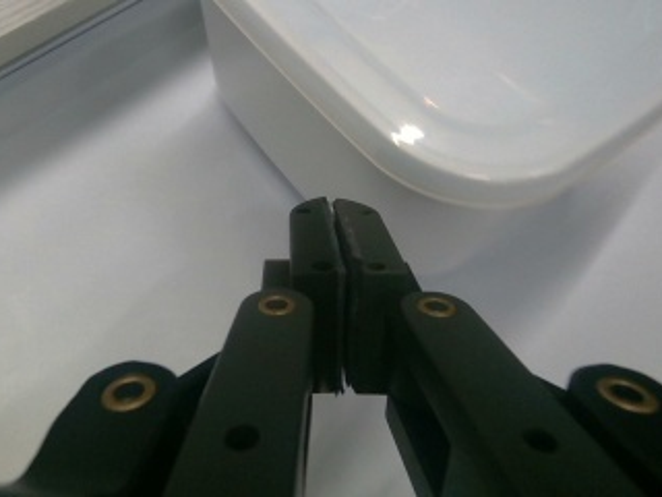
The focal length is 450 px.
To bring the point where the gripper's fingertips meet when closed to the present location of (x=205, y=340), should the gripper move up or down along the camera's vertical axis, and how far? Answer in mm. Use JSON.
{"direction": "down", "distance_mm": 25}

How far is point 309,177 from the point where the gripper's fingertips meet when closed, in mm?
38

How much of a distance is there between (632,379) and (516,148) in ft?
0.16

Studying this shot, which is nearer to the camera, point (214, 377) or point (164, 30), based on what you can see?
point (214, 377)

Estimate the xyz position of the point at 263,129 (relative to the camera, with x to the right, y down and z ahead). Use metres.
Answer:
(-0.023, -0.041, 0.152)

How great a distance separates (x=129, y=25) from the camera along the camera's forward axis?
0.586 feet

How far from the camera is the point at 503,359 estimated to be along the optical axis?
2.60 inches

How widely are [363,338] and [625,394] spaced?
0.04 metres

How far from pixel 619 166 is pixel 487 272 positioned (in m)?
0.07

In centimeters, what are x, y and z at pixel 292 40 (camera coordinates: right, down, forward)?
(-0.9, -4.8, 10.2)

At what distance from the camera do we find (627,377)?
0.07 metres

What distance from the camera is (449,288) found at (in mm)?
146

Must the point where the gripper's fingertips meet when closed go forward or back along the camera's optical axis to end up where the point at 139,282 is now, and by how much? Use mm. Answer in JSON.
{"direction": "forward", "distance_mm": 23}

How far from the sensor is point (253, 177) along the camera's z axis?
156 millimetres

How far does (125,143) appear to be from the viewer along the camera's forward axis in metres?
0.15

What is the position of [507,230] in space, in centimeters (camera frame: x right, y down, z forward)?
(6.0, -0.6, 15.9)

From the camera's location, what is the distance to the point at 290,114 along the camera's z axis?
129 millimetres

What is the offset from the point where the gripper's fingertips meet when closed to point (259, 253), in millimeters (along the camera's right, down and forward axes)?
(-25, 0, 32)

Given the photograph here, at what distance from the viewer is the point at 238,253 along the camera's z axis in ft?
0.47

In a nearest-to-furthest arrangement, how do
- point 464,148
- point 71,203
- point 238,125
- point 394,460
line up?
1. point 464,148
2. point 394,460
3. point 71,203
4. point 238,125

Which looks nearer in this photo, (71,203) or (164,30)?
(71,203)

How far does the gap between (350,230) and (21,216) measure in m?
0.11

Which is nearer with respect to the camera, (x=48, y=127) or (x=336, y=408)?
(x=336, y=408)

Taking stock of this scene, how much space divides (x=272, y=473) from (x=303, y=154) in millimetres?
99

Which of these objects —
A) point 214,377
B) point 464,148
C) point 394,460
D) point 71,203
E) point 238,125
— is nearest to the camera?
point 214,377

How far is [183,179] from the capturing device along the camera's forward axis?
152mm

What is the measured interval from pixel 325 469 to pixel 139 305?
0.07 meters
